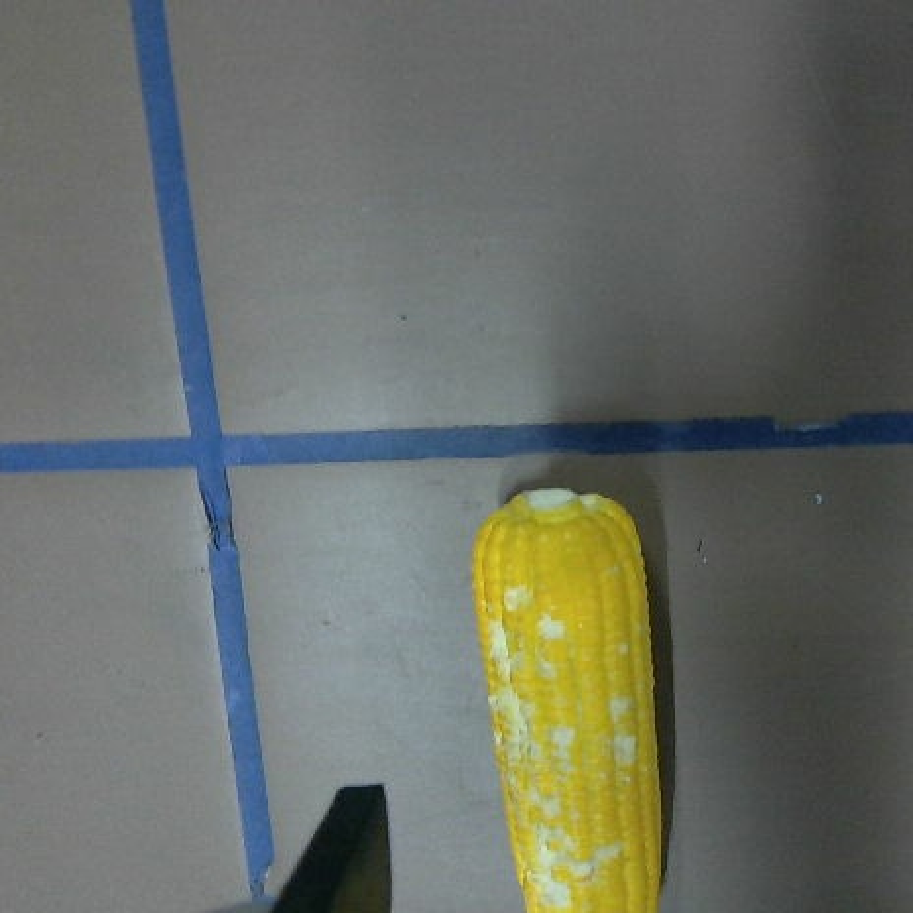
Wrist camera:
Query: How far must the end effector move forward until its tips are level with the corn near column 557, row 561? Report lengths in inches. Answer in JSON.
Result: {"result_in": 3.5}
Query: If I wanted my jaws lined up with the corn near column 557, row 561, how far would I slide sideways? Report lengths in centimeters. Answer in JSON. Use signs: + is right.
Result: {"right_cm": -2.1}
